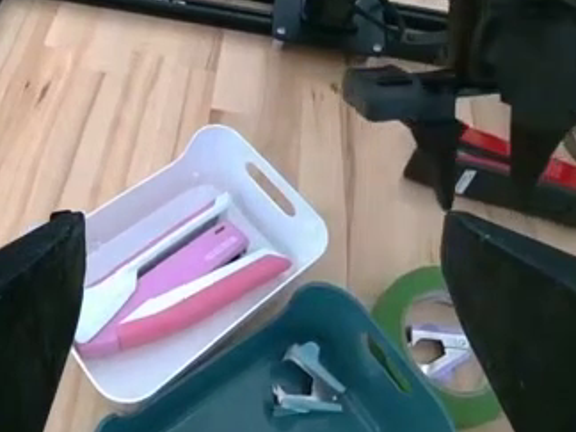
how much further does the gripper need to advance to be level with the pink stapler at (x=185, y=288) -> 0.275m
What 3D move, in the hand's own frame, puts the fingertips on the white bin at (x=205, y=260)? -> left 0.021m, down 0.185m, forward 0.296m
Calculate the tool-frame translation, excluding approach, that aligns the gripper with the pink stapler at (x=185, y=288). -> left 0.036m, down 0.197m
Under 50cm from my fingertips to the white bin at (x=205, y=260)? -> yes
